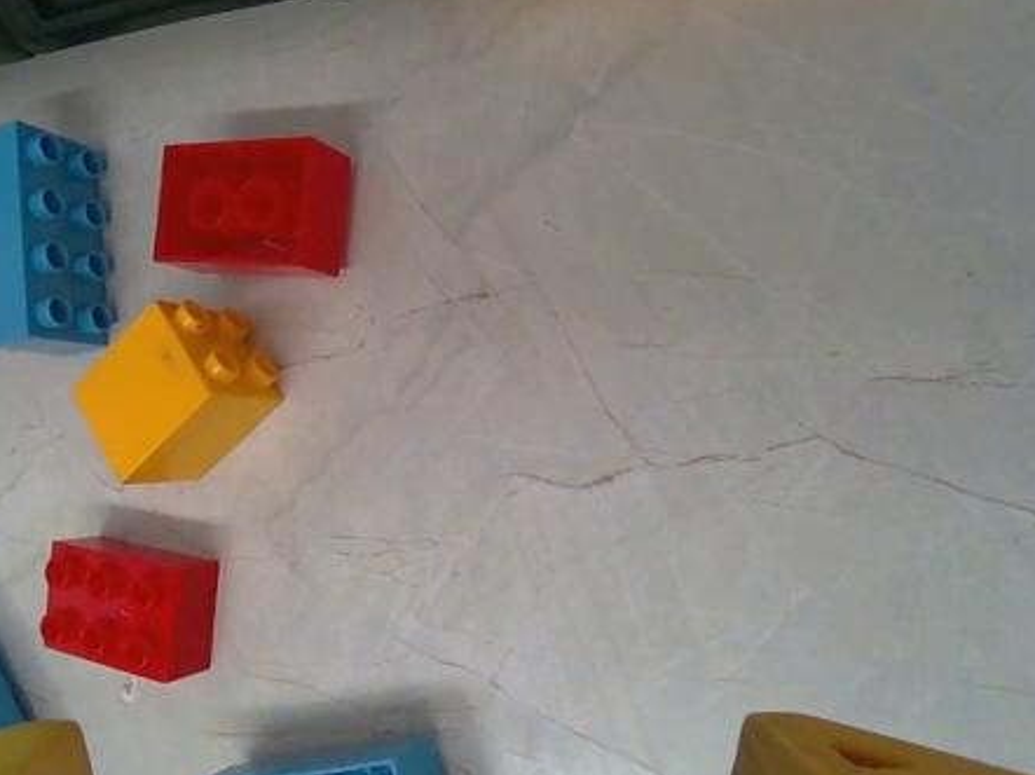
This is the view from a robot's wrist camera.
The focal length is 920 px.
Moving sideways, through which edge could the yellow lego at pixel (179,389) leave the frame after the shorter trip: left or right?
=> left
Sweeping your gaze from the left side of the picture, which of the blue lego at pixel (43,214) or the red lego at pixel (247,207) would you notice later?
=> the red lego
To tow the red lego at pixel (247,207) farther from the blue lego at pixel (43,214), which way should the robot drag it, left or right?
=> right
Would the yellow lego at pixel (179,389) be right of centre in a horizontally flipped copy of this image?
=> yes
